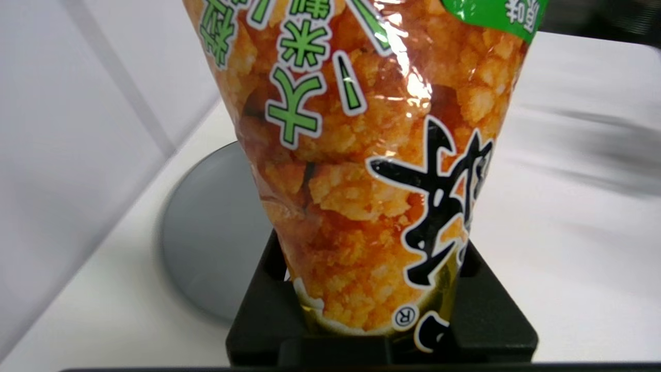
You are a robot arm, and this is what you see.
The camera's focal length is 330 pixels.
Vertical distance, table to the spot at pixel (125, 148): 0.046 meters
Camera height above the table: 0.312 meters
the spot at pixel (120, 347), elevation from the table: 0.000 meters
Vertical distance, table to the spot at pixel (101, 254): 0.000 meters
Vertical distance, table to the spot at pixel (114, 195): 0.015 meters
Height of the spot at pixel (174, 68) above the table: 0.074 meters
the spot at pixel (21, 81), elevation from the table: 0.159 meters
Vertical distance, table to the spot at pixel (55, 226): 0.047 meters
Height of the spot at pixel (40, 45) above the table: 0.173 meters
